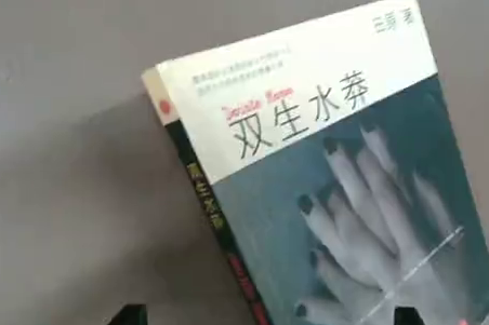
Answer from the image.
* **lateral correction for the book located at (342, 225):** Right
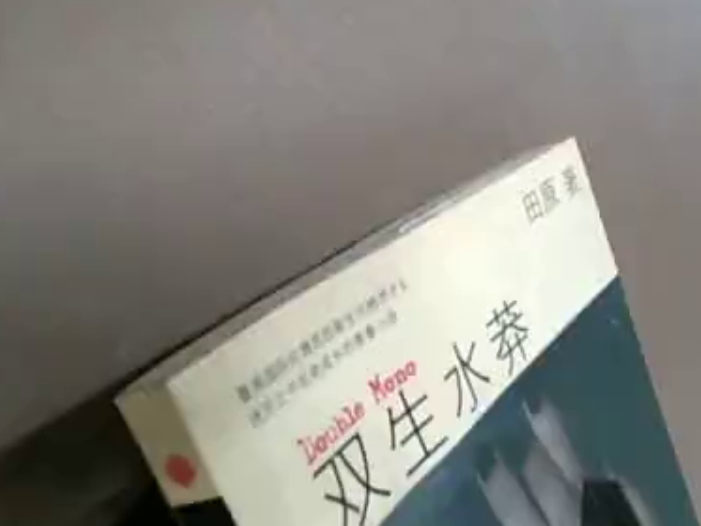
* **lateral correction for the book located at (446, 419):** Right
